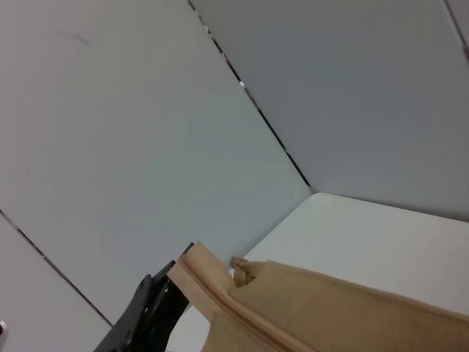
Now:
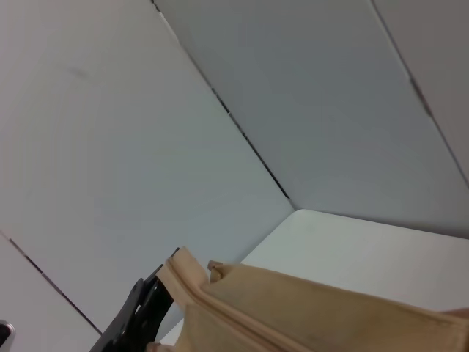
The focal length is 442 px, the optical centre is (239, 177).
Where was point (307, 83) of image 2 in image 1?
[336, 54]
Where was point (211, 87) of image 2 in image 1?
[225, 59]
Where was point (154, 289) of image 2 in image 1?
[164, 291]
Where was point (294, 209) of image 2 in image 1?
[311, 192]
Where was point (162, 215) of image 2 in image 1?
[171, 196]
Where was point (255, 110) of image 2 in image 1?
[273, 84]
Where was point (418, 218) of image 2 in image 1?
[454, 207]
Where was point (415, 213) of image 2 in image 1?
[452, 202]
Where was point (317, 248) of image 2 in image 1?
[338, 235]
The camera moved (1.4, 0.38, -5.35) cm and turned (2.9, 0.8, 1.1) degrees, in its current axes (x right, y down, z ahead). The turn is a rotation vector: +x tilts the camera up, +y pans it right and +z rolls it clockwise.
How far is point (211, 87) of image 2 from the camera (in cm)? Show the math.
In image 1: (225, 59)
Lens distortion: small
Corrected for the turn = (225, 59) rotated by (-2.9, -0.8, -1.1) degrees = (217, 83)
Shift in x = 217 − 211 = 6 px, too small to triangulate
Estimated depth ≈ 77.7 cm
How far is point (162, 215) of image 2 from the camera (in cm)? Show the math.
In image 1: (171, 196)
Lens distortion: small
Corrected for the turn = (171, 196) rotated by (-2.9, -0.8, -1.1) degrees = (165, 220)
Shift in y = 220 − 215 = 5 px, too small to triangulate
Estimated depth ≈ 76.3 cm
